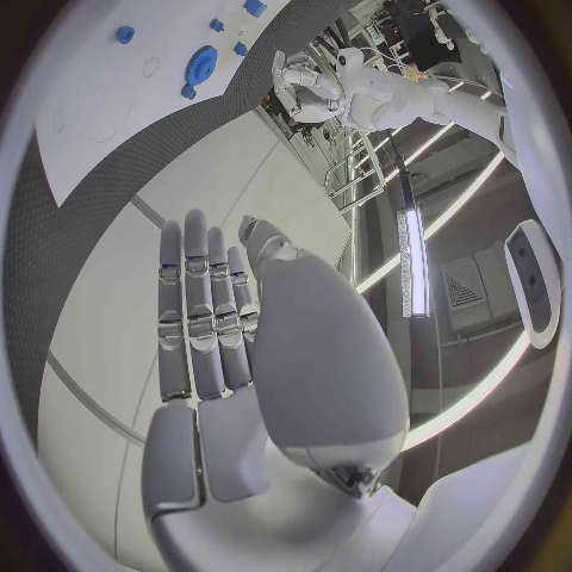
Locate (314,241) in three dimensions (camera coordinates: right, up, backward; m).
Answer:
(0.311, 0.336, -1.471)

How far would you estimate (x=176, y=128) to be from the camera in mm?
244

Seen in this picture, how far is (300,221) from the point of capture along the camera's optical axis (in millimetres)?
1395

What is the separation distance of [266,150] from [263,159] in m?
0.069

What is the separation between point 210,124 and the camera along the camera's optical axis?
0.375m

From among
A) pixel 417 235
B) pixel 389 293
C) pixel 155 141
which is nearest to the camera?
pixel 155 141

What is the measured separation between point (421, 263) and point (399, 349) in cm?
205.8

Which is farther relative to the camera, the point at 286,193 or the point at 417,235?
the point at 286,193

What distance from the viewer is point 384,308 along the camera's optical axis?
92.29 inches

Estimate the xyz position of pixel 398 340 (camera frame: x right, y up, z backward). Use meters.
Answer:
(1.761, -0.645, -1.996)

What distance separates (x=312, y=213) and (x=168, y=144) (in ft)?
4.264

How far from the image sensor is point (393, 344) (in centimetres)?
203.2

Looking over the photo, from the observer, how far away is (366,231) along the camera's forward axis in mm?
2909

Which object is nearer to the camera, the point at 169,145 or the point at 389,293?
the point at 169,145

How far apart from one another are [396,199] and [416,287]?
2.973 metres

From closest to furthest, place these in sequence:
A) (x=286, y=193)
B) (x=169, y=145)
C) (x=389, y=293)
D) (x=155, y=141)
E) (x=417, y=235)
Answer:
(x=155, y=141) < (x=169, y=145) < (x=417, y=235) < (x=286, y=193) < (x=389, y=293)

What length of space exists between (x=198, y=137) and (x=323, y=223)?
1.275m

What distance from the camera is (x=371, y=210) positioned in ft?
9.575

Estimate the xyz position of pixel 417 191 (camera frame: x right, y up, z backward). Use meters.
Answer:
(3.037, 1.689, -2.590)

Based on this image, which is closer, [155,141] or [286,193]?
[155,141]

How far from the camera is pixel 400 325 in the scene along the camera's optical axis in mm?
2025

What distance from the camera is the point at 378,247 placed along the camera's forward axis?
8.619ft

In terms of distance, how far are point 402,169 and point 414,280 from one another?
1.364 ft
